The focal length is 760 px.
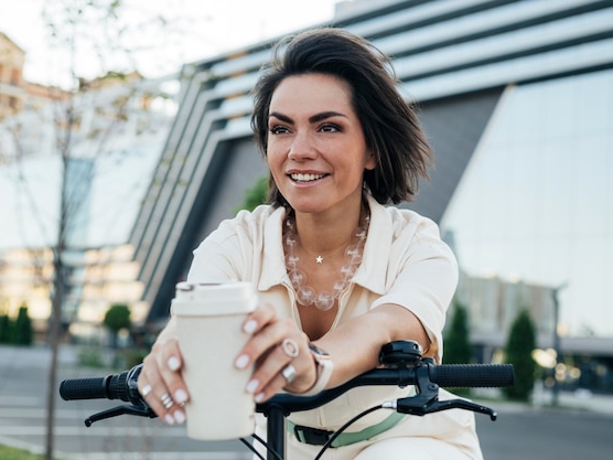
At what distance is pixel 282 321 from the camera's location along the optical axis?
1114 mm

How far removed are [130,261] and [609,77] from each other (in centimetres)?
2698

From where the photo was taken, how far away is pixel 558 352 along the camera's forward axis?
25.6 meters

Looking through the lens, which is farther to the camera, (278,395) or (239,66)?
(239,66)

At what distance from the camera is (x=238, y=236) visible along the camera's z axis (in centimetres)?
188

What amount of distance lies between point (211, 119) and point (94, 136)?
3115cm

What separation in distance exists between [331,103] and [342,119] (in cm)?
5

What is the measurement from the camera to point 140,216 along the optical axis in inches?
1578

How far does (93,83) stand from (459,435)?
5.89 m

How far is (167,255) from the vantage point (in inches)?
1594

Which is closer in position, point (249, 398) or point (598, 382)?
point (249, 398)

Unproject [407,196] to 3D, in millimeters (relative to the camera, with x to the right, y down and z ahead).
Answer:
(294, -96, 2226)

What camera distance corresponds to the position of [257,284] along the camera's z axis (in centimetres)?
183

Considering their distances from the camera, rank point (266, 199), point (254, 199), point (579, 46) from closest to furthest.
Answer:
point (266, 199) → point (254, 199) → point (579, 46)

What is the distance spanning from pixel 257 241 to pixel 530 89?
29.2 metres

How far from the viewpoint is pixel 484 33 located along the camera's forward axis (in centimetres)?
2922

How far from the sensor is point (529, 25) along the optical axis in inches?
1112

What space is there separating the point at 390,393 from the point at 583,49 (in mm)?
28101

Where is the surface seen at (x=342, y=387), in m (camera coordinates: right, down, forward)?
(0.07, 0.29, 1.40)

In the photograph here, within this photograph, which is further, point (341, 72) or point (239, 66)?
point (239, 66)

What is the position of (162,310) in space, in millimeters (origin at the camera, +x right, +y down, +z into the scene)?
(-7941, 4442, 42036)

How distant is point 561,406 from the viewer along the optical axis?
75.1 ft

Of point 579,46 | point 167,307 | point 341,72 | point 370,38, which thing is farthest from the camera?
point 167,307
